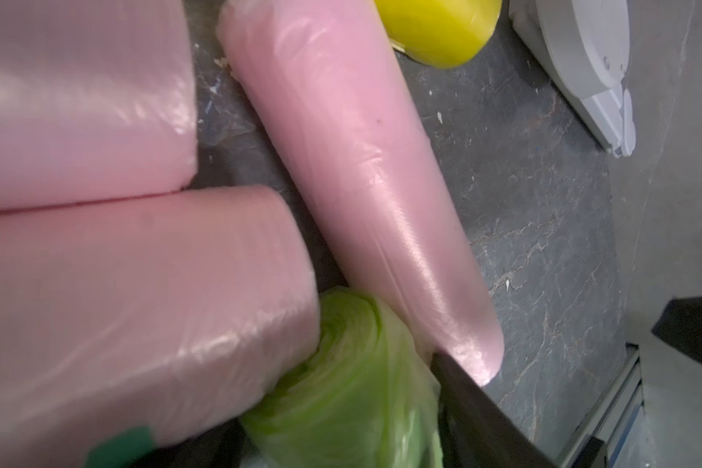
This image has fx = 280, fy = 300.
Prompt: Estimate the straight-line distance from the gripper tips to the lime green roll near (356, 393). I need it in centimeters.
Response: around 3.4 cm

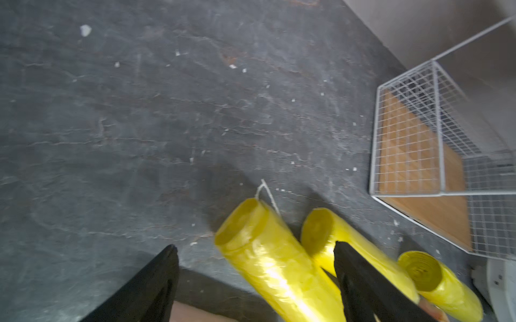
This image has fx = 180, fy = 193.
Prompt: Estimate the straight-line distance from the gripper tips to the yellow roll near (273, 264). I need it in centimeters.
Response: around 4.8 cm

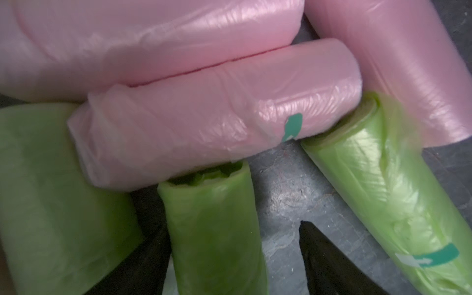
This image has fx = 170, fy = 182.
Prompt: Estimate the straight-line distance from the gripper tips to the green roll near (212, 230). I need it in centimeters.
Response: around 2.6 cm

